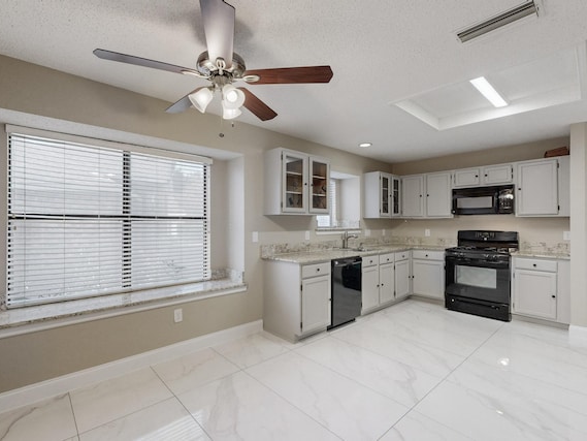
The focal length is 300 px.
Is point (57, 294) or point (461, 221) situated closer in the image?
point (57, 294)

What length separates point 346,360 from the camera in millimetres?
2770

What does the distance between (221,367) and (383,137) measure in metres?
3.30

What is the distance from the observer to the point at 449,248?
449 cm

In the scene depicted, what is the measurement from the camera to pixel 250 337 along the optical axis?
11.0ft

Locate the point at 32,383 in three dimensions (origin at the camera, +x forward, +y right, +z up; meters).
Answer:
(2.14, -1.90, -1.19)

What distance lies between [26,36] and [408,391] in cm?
354

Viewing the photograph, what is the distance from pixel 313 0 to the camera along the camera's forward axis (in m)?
1.53

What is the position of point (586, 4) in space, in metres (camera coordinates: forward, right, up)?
(1.57, 1.53, 1.13)

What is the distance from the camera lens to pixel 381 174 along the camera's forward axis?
4928mm

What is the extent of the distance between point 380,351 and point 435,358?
0.50 metres

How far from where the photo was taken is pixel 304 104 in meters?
2.85

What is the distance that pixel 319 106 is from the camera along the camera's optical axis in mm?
2903

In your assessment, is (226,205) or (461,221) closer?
(226,205)

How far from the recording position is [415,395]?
7.32ft

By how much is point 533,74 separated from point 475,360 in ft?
8.51

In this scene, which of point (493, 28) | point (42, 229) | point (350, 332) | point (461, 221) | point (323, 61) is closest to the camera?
point (493, 28)

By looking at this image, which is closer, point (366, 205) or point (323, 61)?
point (323, 61)

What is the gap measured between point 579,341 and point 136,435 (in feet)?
14.1

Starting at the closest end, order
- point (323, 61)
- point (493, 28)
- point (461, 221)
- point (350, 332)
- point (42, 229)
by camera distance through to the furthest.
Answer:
point (493, 28) < point (323, 61) < point (42, 229) < point (350, 332) < point (461, 221)

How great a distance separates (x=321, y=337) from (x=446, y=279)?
2247 mm

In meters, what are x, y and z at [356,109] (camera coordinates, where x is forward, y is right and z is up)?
(2.99, 0.63, 1.11)

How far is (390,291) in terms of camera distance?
4444mm
